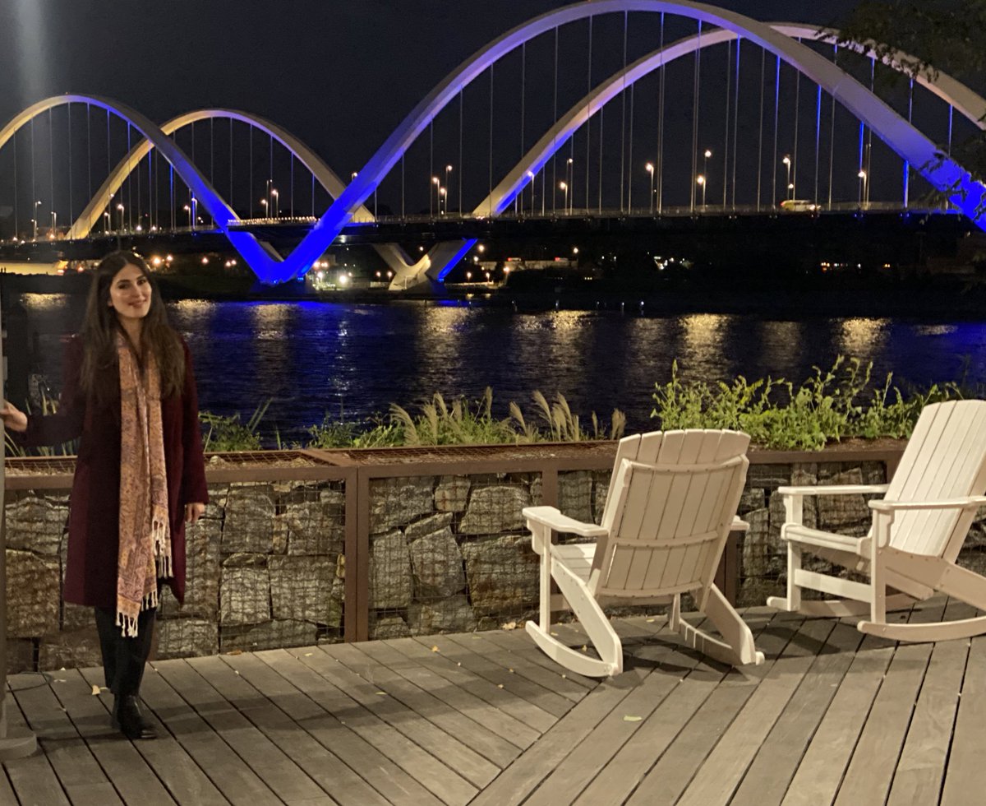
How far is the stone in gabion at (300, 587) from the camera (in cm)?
428.1
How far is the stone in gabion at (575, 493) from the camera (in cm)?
469.5
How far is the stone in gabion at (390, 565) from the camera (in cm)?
439.1
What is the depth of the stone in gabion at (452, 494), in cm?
445.7
